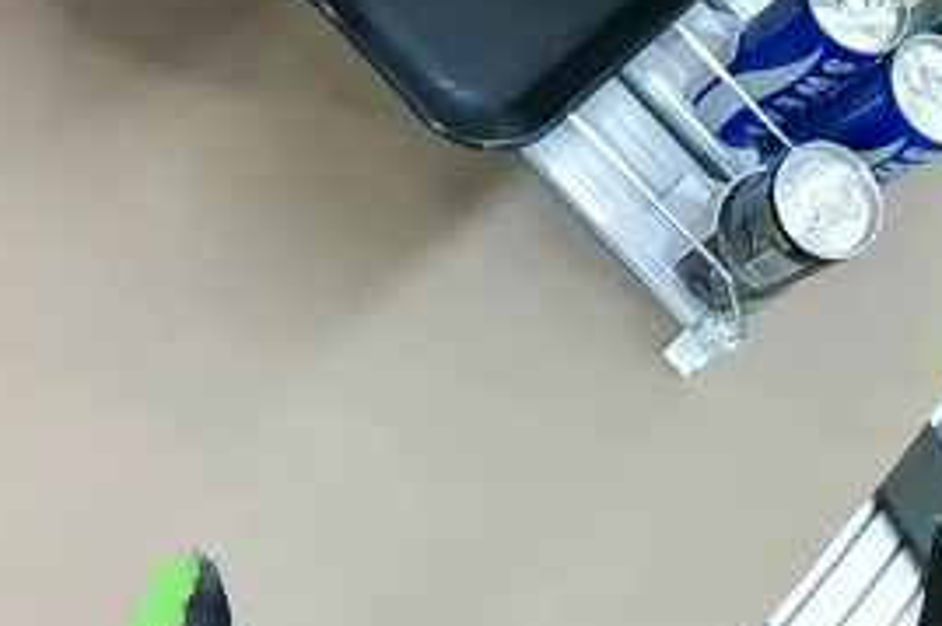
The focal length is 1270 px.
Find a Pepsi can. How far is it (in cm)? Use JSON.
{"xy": [838, 19], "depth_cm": 53.2}
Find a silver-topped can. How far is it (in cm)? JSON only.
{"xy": [800, 218], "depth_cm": 52.1}
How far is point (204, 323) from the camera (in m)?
0.572
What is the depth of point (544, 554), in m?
0.582
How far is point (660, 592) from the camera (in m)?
0.591
